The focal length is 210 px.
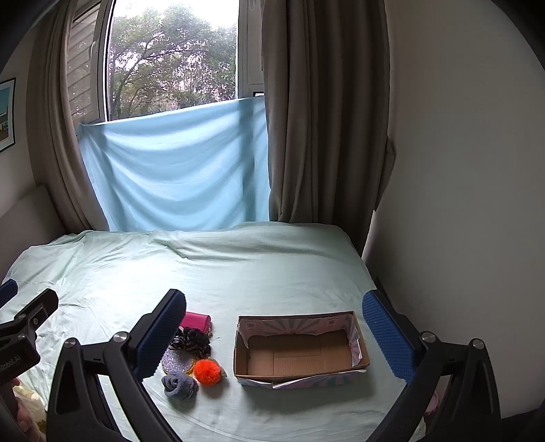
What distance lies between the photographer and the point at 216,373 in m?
0.377

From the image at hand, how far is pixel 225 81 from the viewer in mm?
886

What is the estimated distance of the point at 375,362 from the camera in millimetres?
410

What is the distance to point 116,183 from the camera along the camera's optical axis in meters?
1.002

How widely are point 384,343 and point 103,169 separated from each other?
4.723ft

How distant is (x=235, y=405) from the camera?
0.339 m

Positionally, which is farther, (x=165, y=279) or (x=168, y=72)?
(x=168, y=72)

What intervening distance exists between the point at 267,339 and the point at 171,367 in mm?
276

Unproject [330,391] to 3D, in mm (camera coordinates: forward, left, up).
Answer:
(361, -138, -400)

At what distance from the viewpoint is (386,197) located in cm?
82.6

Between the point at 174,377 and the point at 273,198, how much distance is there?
778mm

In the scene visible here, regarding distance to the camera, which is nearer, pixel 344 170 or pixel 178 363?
pixel 178 363

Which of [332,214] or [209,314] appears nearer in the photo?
[209,314]

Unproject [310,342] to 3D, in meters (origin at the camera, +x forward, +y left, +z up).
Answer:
(0.484, -0.100, -0.320)

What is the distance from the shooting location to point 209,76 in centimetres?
86.3

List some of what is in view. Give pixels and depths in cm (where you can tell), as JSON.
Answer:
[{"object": "wall", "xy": [460, 170]}, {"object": "glittery silver disc", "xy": [178, 361], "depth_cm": 42.2}, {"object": "empty cardboard box", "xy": [299, 354], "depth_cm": 45.5}, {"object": "dark scrunchie", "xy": [192, 341], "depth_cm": 45.1}, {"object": "orange pompom", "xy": [207, 372], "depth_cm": 37.1}, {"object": "grey rolled sock", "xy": [180, 384], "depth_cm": 33.1}]

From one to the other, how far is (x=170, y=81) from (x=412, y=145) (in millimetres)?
1171

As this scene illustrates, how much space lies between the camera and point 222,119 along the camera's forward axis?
91.9 centimetres
